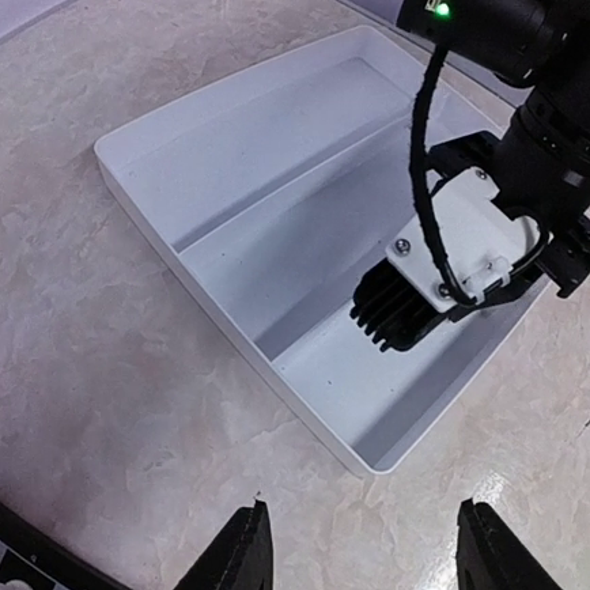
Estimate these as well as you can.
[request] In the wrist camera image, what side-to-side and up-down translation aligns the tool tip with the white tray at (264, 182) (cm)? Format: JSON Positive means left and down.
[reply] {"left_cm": 6.5, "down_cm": -1.0}
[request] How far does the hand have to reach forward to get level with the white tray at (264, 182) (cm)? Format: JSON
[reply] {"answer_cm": 26.5}
